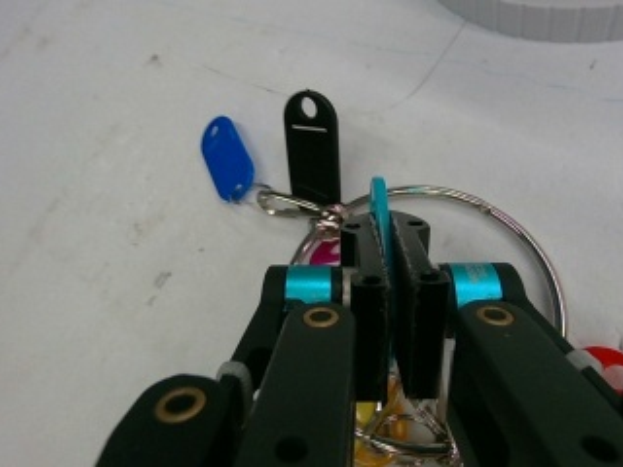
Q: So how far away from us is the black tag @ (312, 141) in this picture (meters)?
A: It's 0.145 m away.
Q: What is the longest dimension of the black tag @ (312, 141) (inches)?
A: 1.6 in, roughly.
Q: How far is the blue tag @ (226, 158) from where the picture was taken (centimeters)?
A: 18.4 cm from the camera.
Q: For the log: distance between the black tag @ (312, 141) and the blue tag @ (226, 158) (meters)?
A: I get 0.056 m.
